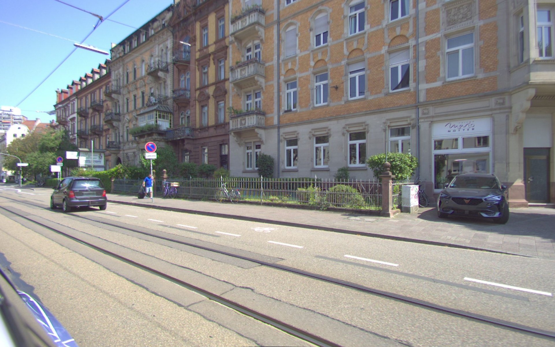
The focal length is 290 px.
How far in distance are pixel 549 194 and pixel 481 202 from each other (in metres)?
7.21

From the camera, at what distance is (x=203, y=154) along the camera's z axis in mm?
27464

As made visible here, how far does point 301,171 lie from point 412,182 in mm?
8425

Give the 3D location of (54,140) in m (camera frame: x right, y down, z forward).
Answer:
(-33.93, -4.74, 44.70)

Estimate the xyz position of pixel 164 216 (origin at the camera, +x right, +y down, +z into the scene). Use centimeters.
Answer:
(-408, 160, 1087)

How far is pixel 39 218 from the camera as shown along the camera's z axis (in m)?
10.1

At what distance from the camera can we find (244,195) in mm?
17224

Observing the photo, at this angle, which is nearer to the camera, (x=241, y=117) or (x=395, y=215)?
(x=395, y=215)

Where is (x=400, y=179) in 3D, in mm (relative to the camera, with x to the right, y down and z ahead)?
(4922, 243, 11137)

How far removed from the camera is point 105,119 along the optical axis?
3937 cm

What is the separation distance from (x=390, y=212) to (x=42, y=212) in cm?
1364

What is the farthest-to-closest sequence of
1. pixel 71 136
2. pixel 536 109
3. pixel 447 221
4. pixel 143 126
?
1. pixel 71 136
2. pixel 143 126
3. pixel 536 109
4. pixel 447 221

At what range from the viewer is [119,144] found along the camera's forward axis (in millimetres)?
38734

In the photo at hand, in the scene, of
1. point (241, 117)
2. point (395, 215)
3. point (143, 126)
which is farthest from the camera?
point (143, 126)

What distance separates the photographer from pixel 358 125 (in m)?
17.2

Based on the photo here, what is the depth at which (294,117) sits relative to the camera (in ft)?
66.1

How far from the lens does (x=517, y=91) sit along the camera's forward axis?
12210mm

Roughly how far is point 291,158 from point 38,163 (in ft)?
140

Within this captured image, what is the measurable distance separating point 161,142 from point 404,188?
2496 cm

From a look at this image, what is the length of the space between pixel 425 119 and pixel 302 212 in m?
8.61

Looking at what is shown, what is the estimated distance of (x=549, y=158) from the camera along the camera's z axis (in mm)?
12776

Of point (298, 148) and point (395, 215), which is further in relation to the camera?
point (298, 148)

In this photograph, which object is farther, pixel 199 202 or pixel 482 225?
pixel 199 202
